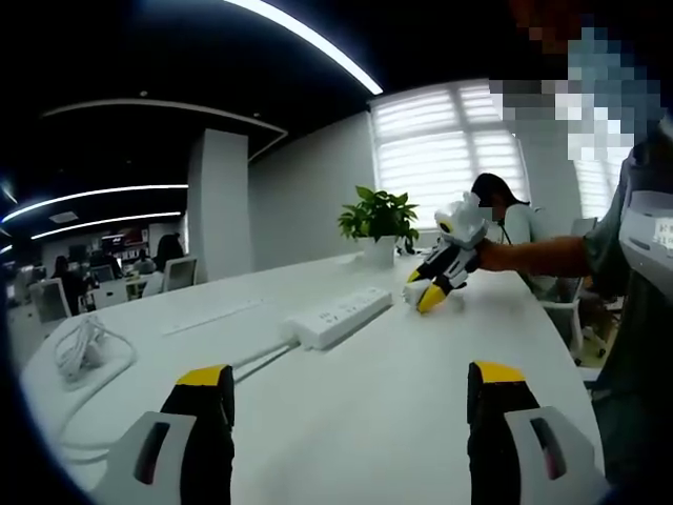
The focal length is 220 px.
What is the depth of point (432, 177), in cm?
216.2
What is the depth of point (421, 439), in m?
0.111
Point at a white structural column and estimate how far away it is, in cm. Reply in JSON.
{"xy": [221, 244], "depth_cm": 275.6}
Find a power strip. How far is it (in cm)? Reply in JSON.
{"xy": [326, 325], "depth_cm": 27.8}
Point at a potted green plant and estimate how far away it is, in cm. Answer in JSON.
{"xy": [382, 216], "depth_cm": 91.7}
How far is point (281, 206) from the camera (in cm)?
331.9
